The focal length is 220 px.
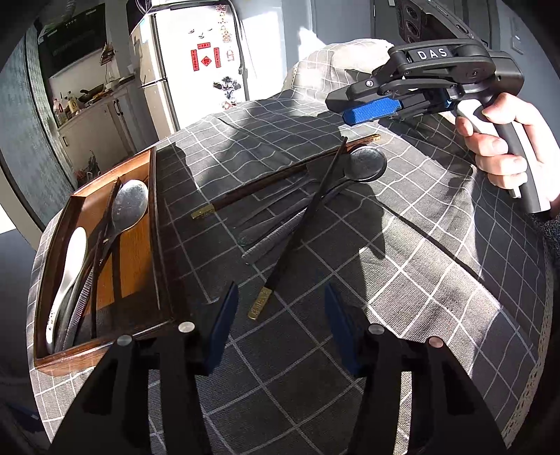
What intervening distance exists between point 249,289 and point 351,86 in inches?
6.35

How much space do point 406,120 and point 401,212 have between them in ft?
0.747

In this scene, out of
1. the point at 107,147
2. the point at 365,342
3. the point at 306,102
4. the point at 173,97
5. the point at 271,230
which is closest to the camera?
the point at 365,342

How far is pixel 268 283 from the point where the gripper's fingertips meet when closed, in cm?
1.4

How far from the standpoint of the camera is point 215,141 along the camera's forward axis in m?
0.305

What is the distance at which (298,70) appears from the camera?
46.2cm

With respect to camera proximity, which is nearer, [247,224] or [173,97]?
[247,224]

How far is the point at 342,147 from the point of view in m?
0.247

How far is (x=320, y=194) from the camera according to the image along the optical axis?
0.197m

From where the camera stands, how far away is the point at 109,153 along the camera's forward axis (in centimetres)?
142.9

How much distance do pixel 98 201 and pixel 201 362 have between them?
292mm

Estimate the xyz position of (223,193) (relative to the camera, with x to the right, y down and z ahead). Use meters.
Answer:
(-0.055, -0.039, 0.210)

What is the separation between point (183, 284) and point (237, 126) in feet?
0.970

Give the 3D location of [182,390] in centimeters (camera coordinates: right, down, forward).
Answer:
(-2.7, 4.5, 4.5)

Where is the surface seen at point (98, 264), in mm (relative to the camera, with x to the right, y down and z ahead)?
(-162, 29, 142)

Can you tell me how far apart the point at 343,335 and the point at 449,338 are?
93 mm

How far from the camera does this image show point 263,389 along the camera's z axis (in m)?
0.097

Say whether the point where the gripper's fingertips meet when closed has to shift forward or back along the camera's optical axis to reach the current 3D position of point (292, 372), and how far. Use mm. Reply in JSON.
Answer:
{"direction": "back", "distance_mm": 28}

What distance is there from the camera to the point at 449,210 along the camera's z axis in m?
0.167

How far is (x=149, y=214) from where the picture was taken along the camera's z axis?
16.0 centimetres

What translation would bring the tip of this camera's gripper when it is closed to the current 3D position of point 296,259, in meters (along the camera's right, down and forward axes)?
(0.014, -0.014, 0.023)

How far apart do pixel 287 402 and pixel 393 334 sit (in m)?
0.070

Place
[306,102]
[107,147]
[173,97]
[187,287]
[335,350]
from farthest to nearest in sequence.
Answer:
1. [107,147]
2. [173,97]
3. [306,102]
4. [187,287]
5. [335,350]

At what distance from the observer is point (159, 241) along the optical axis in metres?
0.141

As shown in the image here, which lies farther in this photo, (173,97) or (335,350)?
(173,97)

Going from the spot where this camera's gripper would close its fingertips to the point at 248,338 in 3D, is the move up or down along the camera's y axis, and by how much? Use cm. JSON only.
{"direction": "down", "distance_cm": 3.0}
